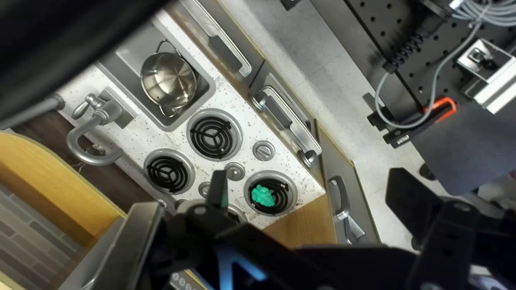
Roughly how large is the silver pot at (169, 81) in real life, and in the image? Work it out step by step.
Real size ≈ 12.9 cm
Edge pixels: (148, 57), (187, 102)
Size in the image = √((187 − 148)² + (102 − 57)²) = 60 px
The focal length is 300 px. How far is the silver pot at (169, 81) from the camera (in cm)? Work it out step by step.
Distance from the camera = focal length × real size ÷ size in the image = 300 × 12.9 ÷ 60 = 64.5 cm
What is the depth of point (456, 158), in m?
0.500
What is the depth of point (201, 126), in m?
0.688
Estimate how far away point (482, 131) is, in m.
0.476
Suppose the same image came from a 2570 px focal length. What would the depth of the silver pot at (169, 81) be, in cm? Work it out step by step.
Distance from the camera = focal length × real size ÷ size in the image = 2570 × 12.9 ÷ 60 = 552.5 cm
